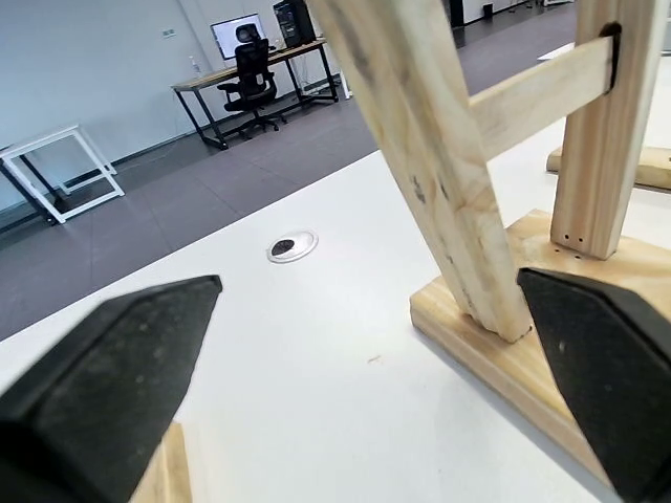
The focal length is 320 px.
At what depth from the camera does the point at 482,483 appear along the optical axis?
160mm

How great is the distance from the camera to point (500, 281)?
6.19 inches

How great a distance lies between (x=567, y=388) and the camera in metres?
0.076

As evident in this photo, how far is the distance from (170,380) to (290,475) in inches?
5.86

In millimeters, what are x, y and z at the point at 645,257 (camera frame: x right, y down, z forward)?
(196, -7, 208)

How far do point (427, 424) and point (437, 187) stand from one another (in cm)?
13.8

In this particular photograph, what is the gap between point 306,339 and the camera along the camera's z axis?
26.2 cm

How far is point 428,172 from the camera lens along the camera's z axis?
132 mm

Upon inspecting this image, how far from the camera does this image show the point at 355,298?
0.289m

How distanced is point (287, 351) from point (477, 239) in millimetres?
176

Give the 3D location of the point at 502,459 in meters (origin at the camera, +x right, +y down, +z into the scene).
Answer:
(0.081, 0.100, 0.166)

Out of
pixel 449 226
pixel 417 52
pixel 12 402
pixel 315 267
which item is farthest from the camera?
pixel 315 267

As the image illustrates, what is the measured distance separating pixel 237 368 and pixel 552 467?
215mm

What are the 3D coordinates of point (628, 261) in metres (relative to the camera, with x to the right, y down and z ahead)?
(0.185, -0.004, 0.208)

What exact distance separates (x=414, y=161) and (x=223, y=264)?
30.9 centimetres

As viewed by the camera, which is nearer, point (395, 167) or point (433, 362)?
point (395, 167)

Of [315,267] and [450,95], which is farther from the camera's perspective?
[315,267]

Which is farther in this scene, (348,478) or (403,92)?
(348,478)

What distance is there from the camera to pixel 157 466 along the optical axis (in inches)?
7.47

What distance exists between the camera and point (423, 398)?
0.657ft

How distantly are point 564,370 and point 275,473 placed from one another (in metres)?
0.175

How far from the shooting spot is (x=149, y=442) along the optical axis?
0.210ft

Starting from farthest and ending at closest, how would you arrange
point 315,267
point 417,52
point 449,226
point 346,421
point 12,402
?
point 315,267, point 346,421, point 449,226, point 417,52, point 12,402
